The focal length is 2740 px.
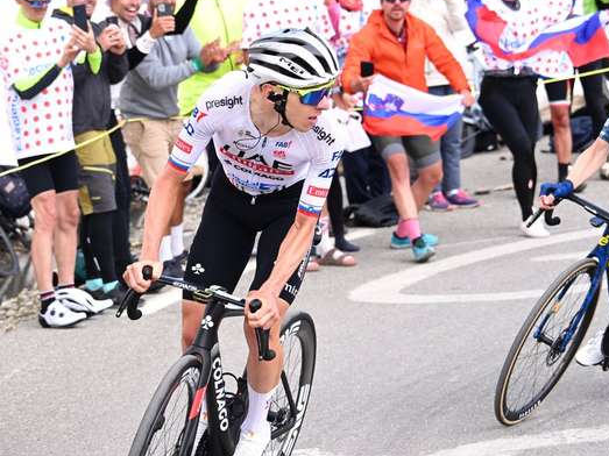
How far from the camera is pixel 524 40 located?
23.6 meters

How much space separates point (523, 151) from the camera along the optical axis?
2371 centimetres

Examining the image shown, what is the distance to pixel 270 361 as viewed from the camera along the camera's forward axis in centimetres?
1127

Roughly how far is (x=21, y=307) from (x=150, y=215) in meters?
9.62

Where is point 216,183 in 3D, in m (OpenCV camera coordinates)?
(-0.40, -0.20, 12.43)

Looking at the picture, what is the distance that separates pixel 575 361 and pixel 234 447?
4111mm

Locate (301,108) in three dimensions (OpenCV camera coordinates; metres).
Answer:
(-0.01, -0.48, 11.00)

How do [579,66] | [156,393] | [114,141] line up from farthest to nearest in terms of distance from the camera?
1. [579,66]
2. [114,141]
3. [156,393]

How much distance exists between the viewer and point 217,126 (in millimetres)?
11473

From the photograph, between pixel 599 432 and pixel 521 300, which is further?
pixel 521 300

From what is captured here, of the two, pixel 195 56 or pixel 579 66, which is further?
pixel 579 66

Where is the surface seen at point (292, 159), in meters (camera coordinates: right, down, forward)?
(-0.05, -0.29, 11.65)

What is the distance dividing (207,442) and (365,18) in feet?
49.4

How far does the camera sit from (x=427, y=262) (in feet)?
71.9

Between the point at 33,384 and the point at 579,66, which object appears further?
the point at 579,66

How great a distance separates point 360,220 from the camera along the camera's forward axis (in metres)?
25.4

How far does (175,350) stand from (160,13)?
4365 mm

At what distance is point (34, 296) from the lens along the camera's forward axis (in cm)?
2140

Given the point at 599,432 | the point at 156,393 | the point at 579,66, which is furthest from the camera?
the point at 579,66

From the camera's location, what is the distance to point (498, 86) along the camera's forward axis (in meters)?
23.9

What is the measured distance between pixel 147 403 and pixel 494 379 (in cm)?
194

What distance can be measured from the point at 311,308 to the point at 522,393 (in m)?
5.81

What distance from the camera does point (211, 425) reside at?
36.2 ft
